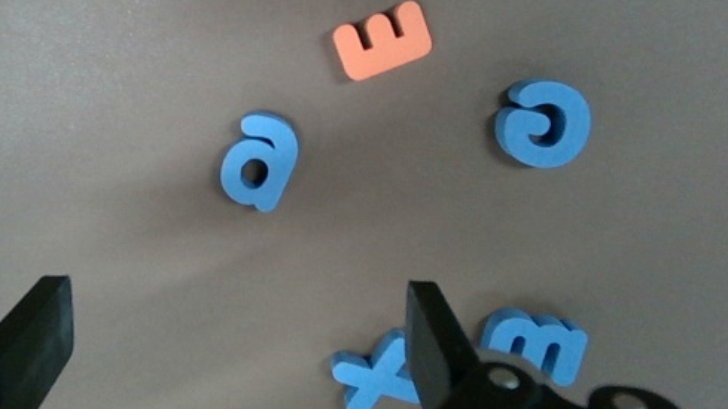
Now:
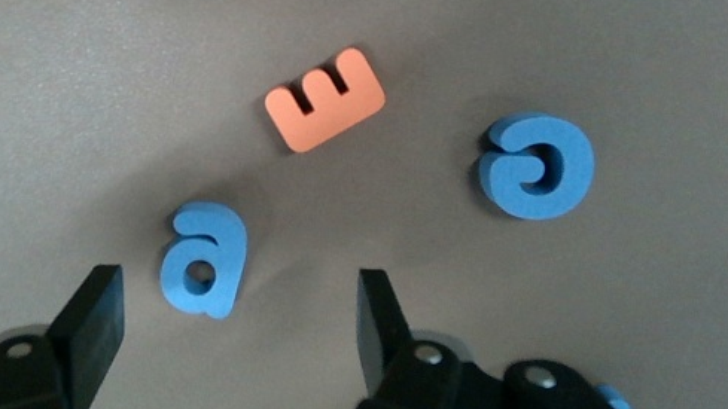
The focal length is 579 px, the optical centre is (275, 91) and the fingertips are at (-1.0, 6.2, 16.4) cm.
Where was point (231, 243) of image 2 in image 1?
[285, 148]
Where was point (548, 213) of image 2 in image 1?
[548, 163]
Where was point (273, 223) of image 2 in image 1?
[321, 138]
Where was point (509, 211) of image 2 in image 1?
[516, 157]
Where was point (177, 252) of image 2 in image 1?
[239, 149]
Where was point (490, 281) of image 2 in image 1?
[491, 217]
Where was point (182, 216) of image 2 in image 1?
[248, 119]
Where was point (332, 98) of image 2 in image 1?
[389, 40]
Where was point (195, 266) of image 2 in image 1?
[252, 163]
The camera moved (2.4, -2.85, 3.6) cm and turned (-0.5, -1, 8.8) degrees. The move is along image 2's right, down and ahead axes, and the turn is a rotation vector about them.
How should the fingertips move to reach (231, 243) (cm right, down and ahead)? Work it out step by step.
Match in image 1: (285, 148)
Lens distortion: small
Corrected for the turn = (285, 148) rotated by (0.5, 1, -8.8) degrees = (303, 140)
Disparity in y = 140 - 243 = -103 px
Pixels from centre = 140 - 91 = 49 px
Depth = (focal length · move down - pixels from centre · move ahead) / disparity = (579 · (-2.85) - 49 · 3.6) / (-103) = (-1650.15 - 176.4) / (-103) = -1826.55 / (-103) = 17.7 cm
Right of the camera = (x - centre x) · depth / focal length = (231 - 275) · 17.7 / 579 = -1.3 cm
Down from the camera = (y - centre y) · depth / focal length = (243 - 91) · 17.7 / 579 = 4.6 cm
From the fingertips = (right, down, depth) - fingertips = (-1.3, 4.6, 17.7) - (-1.0, 6.2, 16.4) = (-0.3, -1.6, 1.3) cm
Would the fingertips close on that exact spot? no
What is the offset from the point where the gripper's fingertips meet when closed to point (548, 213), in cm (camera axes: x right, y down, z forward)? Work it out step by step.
Match in image 1: (548, 163)
Lens distortion: small
Corrected for the turn = (548, 163) rotated by (0.5, 1, -8.8) degrees = (568, 115)
Disparity in y = 115 - 213 = -98 px
Pixels from centre = 115 - 91 = 24 px
Depth = (focal length · move down - pixels from centre · move ahead) / disparity = (579 · (-2.85) - 24 · 3.6) / (-98) = (-1650.15 - 86.4) / (-98) = -1736.55 / (-98) = 17.7 cm
Right of the camera = (x - centre x) · depth / focal length = (548 - 275) · 17.7 / 579 = 8.3 cm
Down from the camera = (y - centre y) · depth / focal length = (213 - 91) · 17.7 / 579 = 3.7 cm
From the fingertips = (right, down, depth) - fingertips = (8.3, 3.7, 17.7) - (-1.0, 6.2, 16.4) = (9.3, -2.5, 1.3) cm
Would the fingertips close on that exact spot? no
